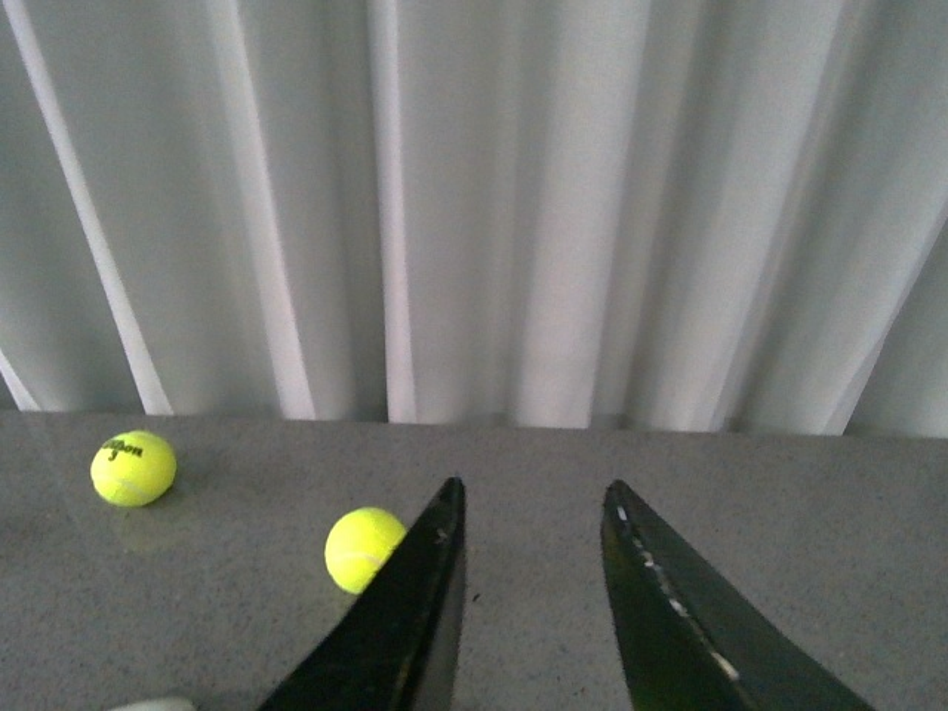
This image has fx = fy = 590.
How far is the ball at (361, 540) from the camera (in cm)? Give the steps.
Real span: about 6.4 cm
Edge pixels: (333, 578), (385, 511)
Span in the image = sqrt((385 - 333)^2 + (578 - 511)^2) = 85 px
Distance = focal length * real span / span in the image = 590 * 6.4 / 85 = 44.4 cm
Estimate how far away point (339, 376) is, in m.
0.668
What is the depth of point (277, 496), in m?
0.576
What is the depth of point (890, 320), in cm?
60.2
